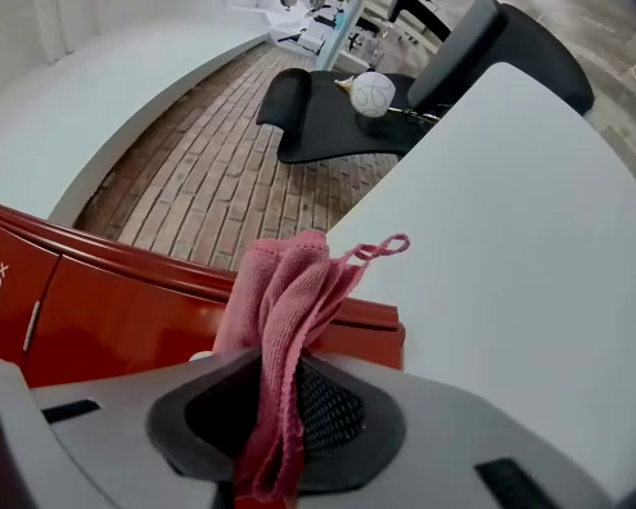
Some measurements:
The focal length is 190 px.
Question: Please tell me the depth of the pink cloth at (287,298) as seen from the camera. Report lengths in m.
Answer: around 0.103 meters

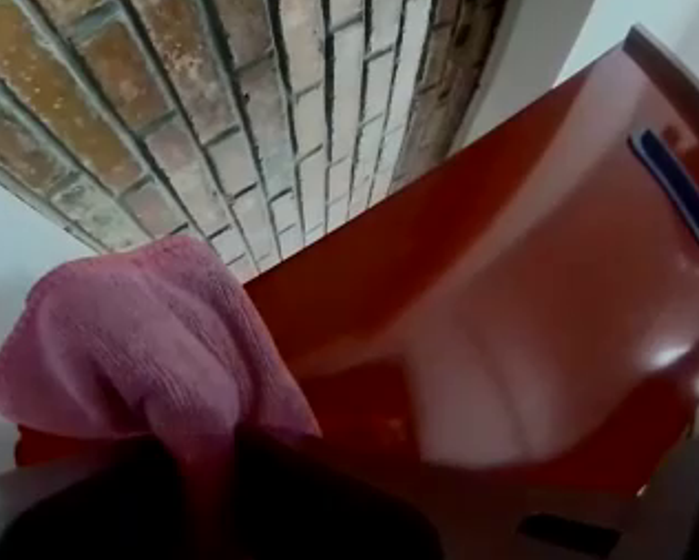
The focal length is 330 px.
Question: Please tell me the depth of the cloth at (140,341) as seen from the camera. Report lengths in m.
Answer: around 0.084 meters

